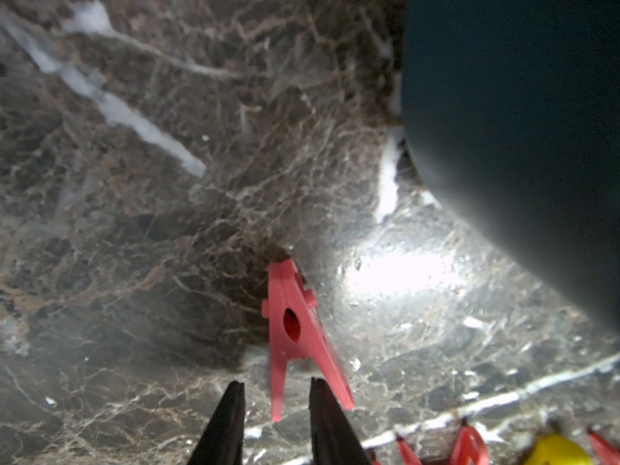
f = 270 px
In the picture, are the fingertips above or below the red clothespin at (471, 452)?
above
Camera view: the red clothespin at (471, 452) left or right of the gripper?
right
